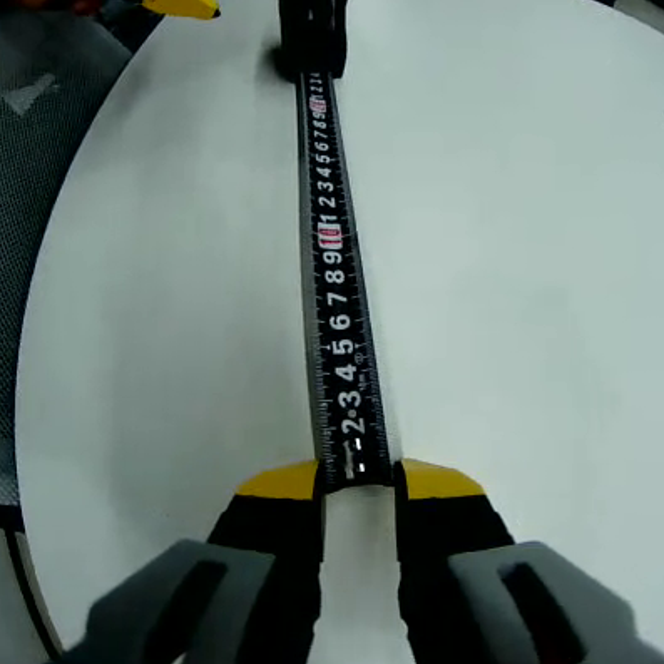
What's the minimum gripper opening that fits around the tape measure at 343,375 in m?
Answer: 0.025 meters
Tell me how far into the scene the tape measure at 343,375 sits, measured from the camera.
[a] 0.130 meters
[b] 0.068 meters
Answer: a
